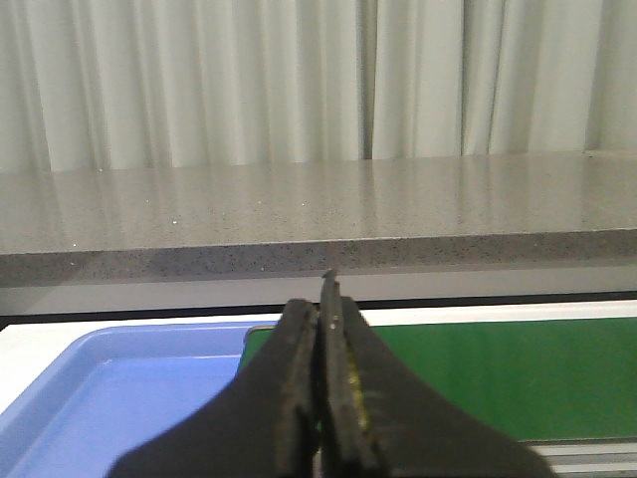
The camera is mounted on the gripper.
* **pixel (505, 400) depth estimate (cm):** 33.4
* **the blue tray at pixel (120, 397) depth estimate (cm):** 46.8
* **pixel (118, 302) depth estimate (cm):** 63.5
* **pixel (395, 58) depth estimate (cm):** 112.7
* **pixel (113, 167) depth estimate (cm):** 116.9
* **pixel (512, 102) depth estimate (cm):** 116.6
